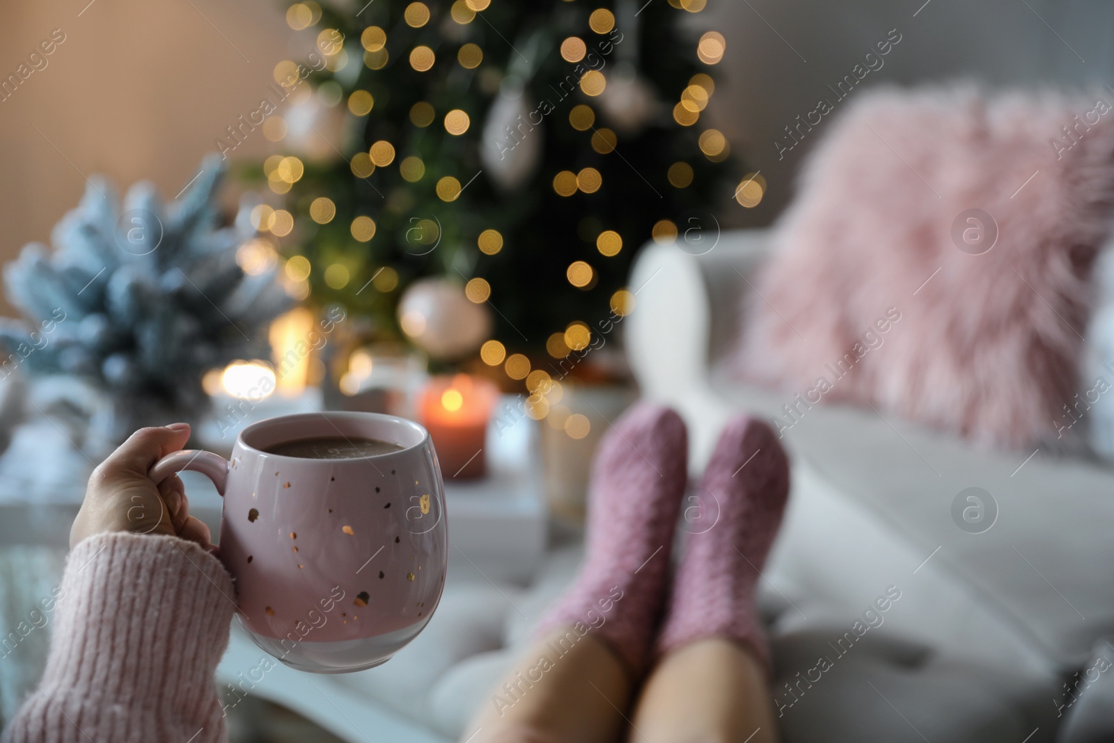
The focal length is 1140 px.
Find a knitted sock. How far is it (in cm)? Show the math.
Location: (627, 535)
Edge pixels: (605, 642), (654, 406)
Span in the image = √((654 - 605)² + (642 - 406)²) = 241 px
True span ≈ 20.5 cm
Depth = focal length × true span / span in the image = 1140 × 20.5 / 241 = 97.0 cm
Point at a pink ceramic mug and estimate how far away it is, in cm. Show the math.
Location: (328, 537)
Edge pixels: (260, 421), (395, 651)
Span in the image = √((395 - 260)² + (651 - 421)²) = 267 px
True span ≈ 10.7 cm
Depth = focal length × true span / span in the image = 1140 × 10.7 / 267 = 45.7 cm
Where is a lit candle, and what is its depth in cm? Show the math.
Location: (458, 423)
Edge pixels: (456, 375), (462, 479)
Span in the image = √((462 - 456)² + (479 - 375)²) = 104 px
True span ≈ 10.0 cm
Depth = focal length × true span / span in the image = 1140 × 10.0 / 104 = 109.6 cm
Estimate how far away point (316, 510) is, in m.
0.451
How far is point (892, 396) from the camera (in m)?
1.121
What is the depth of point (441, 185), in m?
1.616
